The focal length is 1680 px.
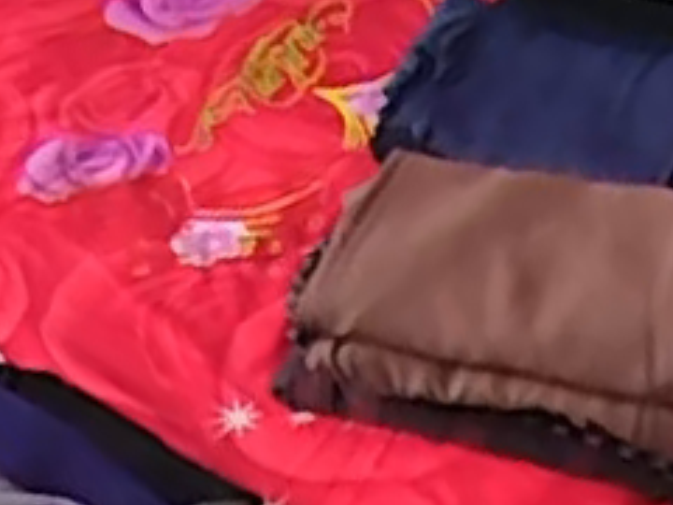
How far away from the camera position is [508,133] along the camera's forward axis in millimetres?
1208

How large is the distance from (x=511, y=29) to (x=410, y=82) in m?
0.092

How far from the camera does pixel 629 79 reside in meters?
1.234

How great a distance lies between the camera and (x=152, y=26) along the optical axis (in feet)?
4.942

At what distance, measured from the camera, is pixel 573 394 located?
102.1 centimetres

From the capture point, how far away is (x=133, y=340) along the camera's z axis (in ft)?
3.963

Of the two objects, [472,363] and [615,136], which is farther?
[615,136]

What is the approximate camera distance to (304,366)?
1.129 metres

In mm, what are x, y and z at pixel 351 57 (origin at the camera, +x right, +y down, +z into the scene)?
(13, -163, 1405)

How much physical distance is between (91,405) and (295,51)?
0.420m

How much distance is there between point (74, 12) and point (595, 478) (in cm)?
72.3

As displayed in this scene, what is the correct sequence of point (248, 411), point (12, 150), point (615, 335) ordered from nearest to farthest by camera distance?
point (615, 335) < point (248, 411) < point (12, 150)

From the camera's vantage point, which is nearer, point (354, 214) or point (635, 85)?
point (354, 214)

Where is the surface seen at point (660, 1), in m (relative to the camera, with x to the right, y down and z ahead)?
(0.247, -0.191, 1.265)

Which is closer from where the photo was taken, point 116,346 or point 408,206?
point 408,206

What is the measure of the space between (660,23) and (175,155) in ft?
1.323

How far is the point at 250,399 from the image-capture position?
1160mm

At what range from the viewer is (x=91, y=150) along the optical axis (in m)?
1.389

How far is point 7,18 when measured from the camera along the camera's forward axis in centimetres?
153.1

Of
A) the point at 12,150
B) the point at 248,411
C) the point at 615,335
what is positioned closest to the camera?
the point at 615,335

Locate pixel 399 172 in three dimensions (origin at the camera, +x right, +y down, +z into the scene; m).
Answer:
(0.043, -0.054, 1.138)

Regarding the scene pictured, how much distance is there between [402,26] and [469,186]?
1.243ft

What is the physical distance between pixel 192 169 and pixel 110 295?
0.478ft
